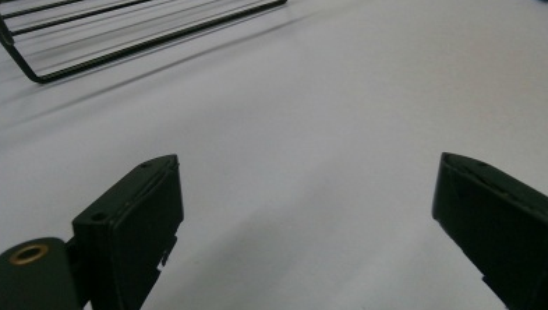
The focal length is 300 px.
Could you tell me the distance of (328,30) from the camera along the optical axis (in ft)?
0.807

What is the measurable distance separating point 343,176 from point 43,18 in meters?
0.244

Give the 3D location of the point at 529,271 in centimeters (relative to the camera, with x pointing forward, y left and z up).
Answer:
(6.4, -5.5, -2.5)

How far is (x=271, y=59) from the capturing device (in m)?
0.218

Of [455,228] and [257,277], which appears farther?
[257,277]

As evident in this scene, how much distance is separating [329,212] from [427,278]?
52 millimetres

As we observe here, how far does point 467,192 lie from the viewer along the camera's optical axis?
0.079 metres

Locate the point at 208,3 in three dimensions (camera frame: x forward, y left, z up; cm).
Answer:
(25.3, 5.5, 12.8)

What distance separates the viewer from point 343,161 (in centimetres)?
17.1

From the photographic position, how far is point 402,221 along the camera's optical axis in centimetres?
15.2

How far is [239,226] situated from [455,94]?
7.02 inches

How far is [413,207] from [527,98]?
145 mm

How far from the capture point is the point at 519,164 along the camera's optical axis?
180 mm

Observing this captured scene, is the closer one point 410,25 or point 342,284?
point 342,284

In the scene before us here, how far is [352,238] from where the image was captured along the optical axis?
145mm

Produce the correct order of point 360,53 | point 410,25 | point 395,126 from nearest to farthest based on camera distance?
1. point 395,126
2. point 360,53
3. point 410,25

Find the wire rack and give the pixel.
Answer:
(138, 31)

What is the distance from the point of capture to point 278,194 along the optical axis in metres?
0.155
